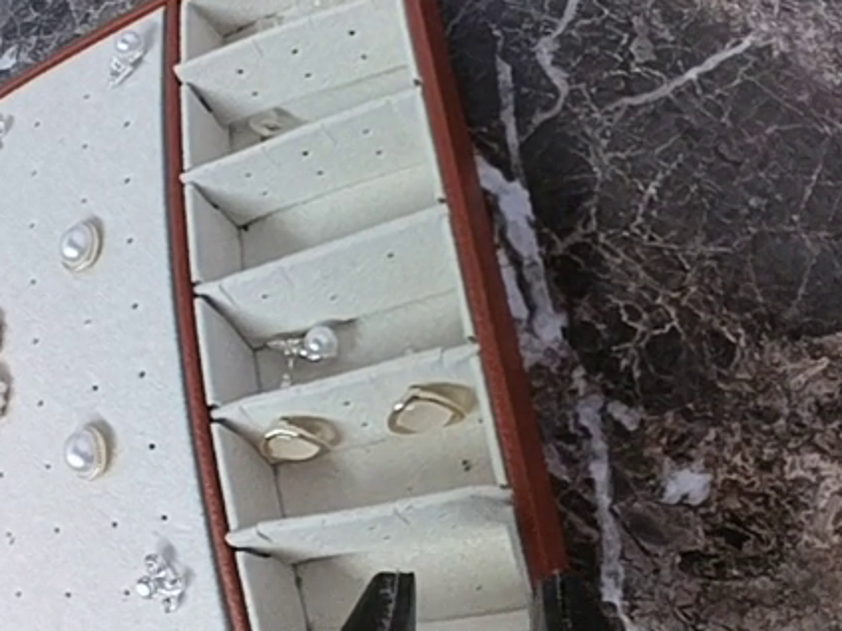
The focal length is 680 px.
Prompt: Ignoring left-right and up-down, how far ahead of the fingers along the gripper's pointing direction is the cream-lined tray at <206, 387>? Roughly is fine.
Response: I'd say 4 centimeters.

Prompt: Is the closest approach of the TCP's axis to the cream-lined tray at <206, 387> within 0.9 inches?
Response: nope

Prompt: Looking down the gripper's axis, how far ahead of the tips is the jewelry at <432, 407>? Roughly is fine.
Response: Approx. 3 centimeters.

